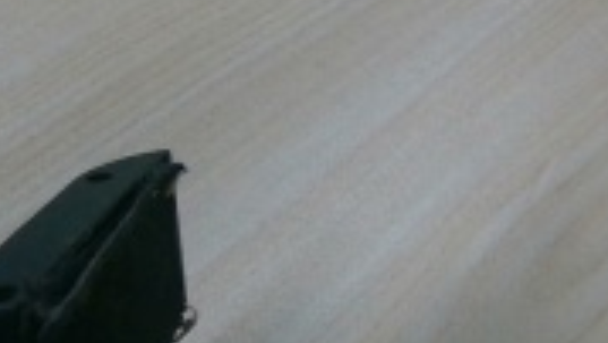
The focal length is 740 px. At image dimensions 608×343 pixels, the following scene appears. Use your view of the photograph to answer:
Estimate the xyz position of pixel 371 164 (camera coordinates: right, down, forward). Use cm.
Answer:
(1.4, -0.1, 14.2)

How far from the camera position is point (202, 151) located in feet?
0.47

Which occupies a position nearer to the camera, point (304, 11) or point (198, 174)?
point (198, 174)

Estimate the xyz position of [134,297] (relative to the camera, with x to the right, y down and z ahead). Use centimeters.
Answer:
(-1.8, 1.4, 8.5)

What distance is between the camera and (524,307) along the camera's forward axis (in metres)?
0.13

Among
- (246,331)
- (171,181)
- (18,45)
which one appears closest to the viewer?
(171,181)

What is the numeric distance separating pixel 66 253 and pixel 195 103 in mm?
78

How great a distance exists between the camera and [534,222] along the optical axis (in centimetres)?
13.7

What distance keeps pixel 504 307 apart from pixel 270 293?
0.04 meters

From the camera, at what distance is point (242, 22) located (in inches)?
6.28

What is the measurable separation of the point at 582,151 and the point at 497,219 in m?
0.03

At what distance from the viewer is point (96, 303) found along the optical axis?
7.6 centimetres

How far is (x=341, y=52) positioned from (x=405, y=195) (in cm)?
3.6

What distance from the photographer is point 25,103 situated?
0.15 meters

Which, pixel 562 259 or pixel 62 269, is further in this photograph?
pixel 562 259

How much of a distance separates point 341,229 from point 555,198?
0.139 feet

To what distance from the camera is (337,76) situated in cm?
15.3

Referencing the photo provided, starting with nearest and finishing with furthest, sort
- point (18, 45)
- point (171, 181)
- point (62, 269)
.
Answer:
point (62, 269) → point (171, 181) → point (18, 45)

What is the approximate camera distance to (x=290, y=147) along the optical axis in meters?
0.14

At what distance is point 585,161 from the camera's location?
14.3cm

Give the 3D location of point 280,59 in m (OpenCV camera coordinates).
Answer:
(-0.004, -0.023, 0.155)

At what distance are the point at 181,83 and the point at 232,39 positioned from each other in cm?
1.5
